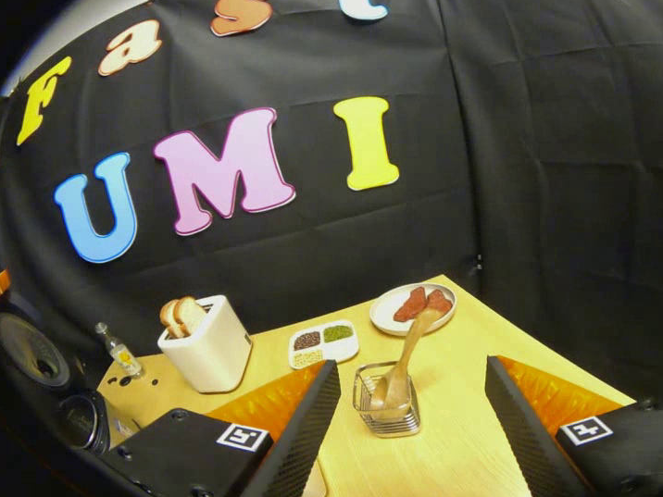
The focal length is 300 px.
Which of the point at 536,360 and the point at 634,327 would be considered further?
the point at 634,327

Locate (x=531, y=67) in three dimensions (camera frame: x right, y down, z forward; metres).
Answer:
(0.572, -0.647, 0.593)

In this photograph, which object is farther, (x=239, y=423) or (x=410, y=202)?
(x=410, y=202)

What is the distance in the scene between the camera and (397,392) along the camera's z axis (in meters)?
0.34

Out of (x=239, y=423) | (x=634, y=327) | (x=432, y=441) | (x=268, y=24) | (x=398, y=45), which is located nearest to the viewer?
(x=239, y=423)

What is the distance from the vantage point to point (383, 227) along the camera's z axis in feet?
3.00

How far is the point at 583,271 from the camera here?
0.65 meters

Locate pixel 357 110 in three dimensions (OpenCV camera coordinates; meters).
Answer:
(0.060, -0.478, 0.821)

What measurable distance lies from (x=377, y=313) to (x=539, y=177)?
0.67 m

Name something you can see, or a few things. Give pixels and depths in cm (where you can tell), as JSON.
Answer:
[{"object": "clear slatted chopstick holder", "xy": [388, 415]}, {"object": "pale wooden spoon", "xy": [406, 354], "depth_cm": 35.5}]

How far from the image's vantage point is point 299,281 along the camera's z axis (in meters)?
0.88

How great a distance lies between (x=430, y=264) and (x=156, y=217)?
899 millimetres

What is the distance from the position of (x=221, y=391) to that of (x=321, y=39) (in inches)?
44.06

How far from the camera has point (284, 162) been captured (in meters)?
0.80

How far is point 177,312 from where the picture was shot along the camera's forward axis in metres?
0.53

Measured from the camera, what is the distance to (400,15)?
76.7cm

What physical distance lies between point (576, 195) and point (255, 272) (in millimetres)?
968

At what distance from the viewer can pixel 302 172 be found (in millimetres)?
818
